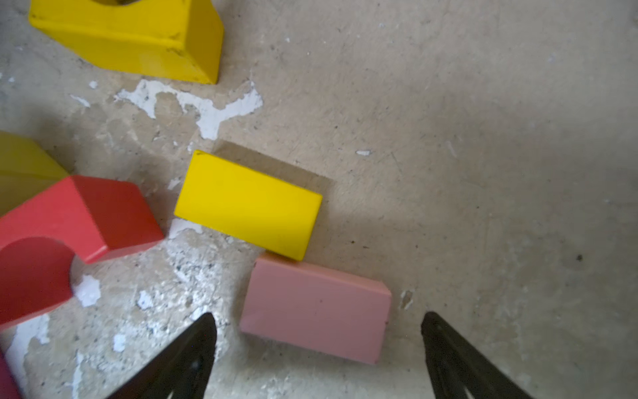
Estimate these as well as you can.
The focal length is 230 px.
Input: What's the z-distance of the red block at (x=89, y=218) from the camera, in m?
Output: 0.080 m
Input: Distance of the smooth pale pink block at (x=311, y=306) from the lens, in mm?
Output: 94 mm
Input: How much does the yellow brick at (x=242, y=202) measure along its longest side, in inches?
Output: 2.3 in
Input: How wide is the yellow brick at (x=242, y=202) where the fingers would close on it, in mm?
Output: 28 mm
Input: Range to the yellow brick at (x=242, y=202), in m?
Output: 0.095 m
